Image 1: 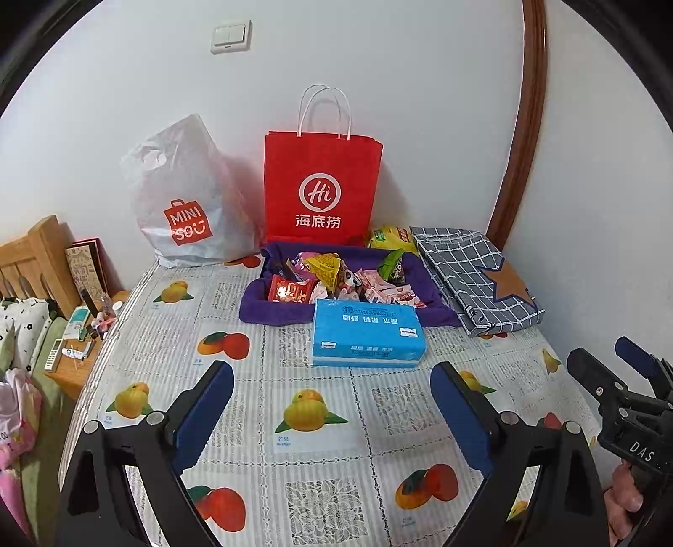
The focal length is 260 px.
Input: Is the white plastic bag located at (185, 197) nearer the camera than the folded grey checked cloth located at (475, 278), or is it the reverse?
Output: The white plastic bag is in front.
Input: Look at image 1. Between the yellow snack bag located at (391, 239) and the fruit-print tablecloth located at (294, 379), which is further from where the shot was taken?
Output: Probably the yellow snack bag.
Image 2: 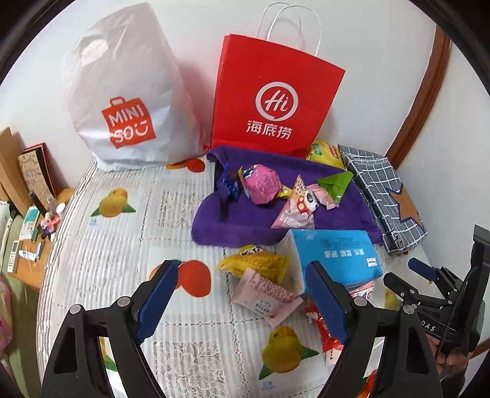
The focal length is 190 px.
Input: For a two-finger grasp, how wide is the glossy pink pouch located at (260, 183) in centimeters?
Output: The glossy pink pouch located at (260, 183): about 6.1 centimeters.
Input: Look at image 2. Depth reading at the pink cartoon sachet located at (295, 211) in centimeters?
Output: 28.6 centimeters, roughly.
